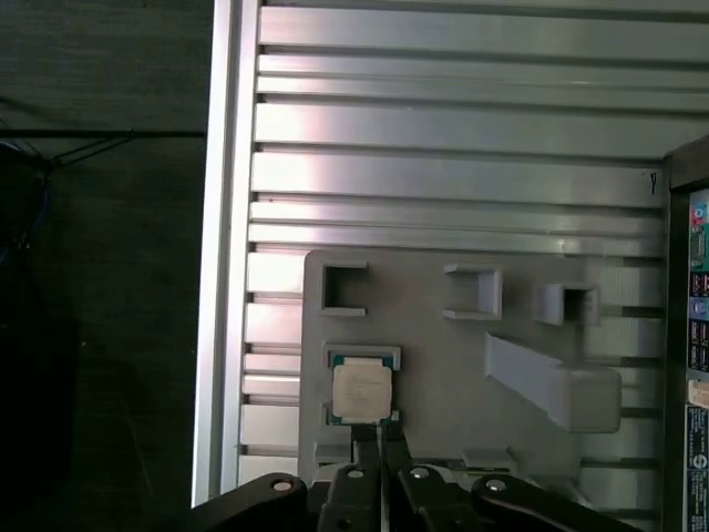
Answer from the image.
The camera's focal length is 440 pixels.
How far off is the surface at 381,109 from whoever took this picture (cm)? Somewhere near 35.1 cm.
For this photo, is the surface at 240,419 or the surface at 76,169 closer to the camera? The surface at 240,419 is in front.
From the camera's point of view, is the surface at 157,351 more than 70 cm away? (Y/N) Y
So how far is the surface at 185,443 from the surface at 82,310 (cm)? Approximately 45.8 cm.
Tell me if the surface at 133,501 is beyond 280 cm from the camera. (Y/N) N
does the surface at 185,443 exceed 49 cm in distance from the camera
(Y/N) Y
